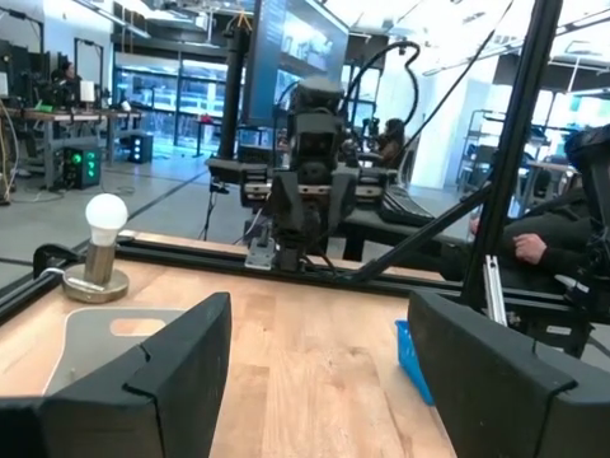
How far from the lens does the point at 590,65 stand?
205.24 inches

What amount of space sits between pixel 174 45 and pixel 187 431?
20.271 ft

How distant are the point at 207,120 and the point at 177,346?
577.0cm

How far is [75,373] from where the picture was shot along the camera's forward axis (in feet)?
1.341

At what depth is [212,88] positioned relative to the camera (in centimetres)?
550.0

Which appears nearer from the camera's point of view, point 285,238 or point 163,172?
point 285,238

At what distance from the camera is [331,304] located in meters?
0.721

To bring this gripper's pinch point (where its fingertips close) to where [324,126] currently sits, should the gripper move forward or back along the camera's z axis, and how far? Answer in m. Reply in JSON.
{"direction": "forward", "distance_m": 0.385}

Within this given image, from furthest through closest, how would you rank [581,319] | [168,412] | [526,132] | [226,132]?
[226,132], [581,319], [526,132], [168,412]

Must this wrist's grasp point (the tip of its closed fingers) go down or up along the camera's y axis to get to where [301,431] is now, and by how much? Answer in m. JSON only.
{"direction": "down", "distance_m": 0.187}

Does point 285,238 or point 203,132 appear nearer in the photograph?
point 285,238

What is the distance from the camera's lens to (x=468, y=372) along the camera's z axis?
80 millimetres

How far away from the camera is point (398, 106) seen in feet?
17.824

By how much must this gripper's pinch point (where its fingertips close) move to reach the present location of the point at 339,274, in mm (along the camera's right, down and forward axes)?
(64, 68, 704)

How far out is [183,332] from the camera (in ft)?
0.257

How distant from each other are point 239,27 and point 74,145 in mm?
4331

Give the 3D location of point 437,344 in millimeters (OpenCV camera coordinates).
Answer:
(29, 25, 91)

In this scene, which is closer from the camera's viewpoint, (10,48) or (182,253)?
(182,253)

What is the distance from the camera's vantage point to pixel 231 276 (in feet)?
2.535

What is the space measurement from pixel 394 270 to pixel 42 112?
463.2cm

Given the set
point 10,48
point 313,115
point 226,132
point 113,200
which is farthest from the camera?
point 10,48

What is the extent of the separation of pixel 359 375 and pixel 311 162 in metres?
0.278

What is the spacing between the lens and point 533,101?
2.349 feet

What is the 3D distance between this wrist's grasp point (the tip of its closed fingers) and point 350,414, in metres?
0.394

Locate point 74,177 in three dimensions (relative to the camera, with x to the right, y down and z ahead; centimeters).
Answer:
(-273.7, -61.2, 470.1)

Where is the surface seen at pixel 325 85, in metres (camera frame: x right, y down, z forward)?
(0.028, -0.195, 0.564)

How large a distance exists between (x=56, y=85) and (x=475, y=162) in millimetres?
5172
